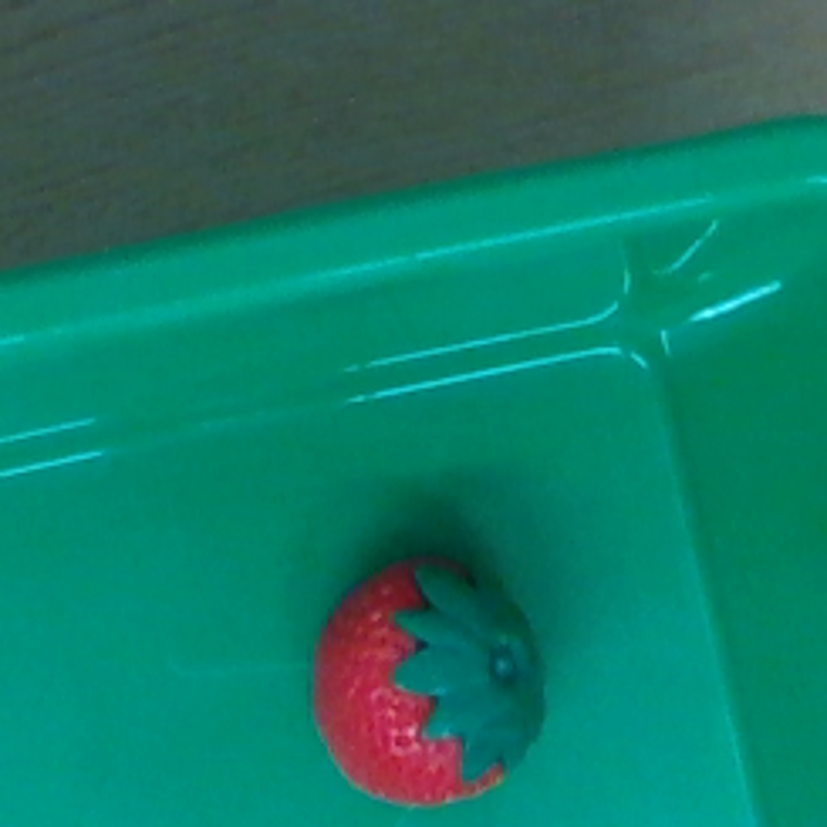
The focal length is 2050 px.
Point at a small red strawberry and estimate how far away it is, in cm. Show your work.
Position in the image: (427, 653)
Edges: (428, 558), (428, 805)
Span in the image = 805 - 558 = 247 px
Real span ≈ 4.5 cm
Distance from the camera = focal length * real span / span in the image = 2050 * 4.5 / 247 = 37.3 cm
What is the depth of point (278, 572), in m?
0.420
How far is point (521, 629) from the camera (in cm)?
39.3
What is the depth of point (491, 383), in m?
0.425
